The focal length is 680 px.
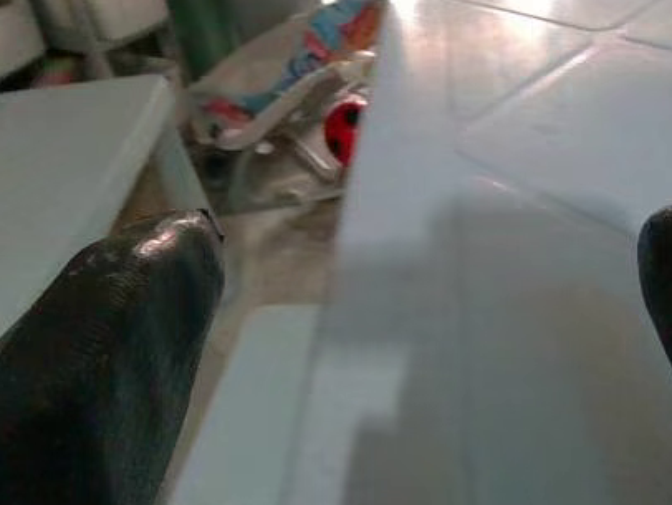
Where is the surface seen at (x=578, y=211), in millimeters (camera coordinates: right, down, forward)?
(64, -11, 174)

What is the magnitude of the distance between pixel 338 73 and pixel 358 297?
124.7 cm

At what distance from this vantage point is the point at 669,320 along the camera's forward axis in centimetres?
9.3

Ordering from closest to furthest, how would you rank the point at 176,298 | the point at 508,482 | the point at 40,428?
the point at 40,428
the point at 176,298
the point at 508,482

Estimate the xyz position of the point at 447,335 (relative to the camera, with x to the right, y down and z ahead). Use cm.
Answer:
(2.4, 1.8, 14.4)

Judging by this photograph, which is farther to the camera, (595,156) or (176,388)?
(595,156)

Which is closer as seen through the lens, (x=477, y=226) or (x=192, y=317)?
(x=192, y=317)

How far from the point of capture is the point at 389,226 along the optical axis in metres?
0.181

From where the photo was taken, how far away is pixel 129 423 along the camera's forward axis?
77 mm

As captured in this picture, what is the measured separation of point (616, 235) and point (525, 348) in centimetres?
4.6

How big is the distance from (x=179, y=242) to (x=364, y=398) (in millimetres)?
57

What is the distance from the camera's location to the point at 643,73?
236 millimetres

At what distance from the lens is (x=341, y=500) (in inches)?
4.60

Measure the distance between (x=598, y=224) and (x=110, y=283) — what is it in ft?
0.426

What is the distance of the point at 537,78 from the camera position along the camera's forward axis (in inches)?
9.75

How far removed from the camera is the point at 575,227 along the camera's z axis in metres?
0.168

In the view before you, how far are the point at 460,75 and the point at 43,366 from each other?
223 mm

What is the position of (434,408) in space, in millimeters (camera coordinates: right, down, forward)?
(19, 29, 129)

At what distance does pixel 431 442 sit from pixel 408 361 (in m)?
0.020

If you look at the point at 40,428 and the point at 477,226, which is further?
the point at 477,226

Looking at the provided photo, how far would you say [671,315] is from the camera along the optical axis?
0.092 meters

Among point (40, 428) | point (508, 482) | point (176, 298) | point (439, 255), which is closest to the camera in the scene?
point (40, 428)

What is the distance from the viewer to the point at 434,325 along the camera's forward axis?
0.482 feet
